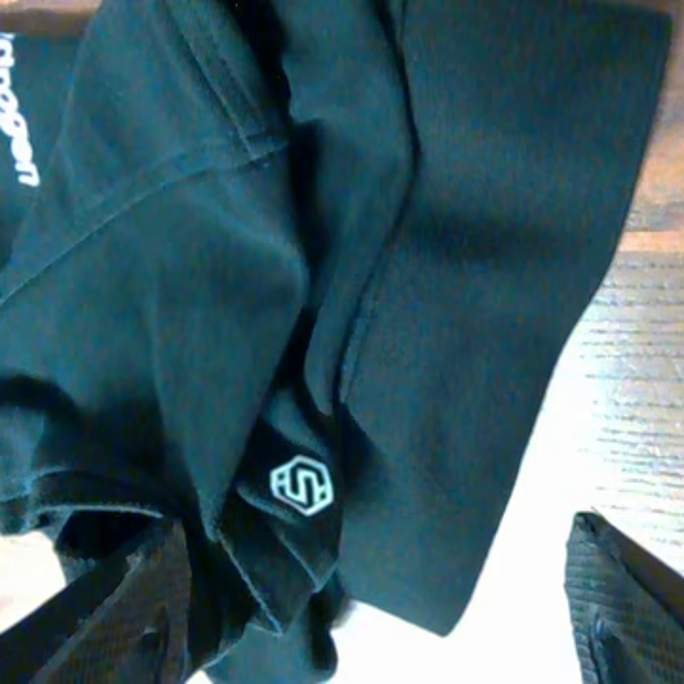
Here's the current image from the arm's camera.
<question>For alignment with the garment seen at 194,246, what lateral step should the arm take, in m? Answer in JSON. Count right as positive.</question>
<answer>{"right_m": -0.054}</answer>
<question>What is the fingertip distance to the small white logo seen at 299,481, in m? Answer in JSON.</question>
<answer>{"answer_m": 0.087}</answer>
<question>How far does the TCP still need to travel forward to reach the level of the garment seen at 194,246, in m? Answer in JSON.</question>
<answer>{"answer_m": 0.107}</answer>
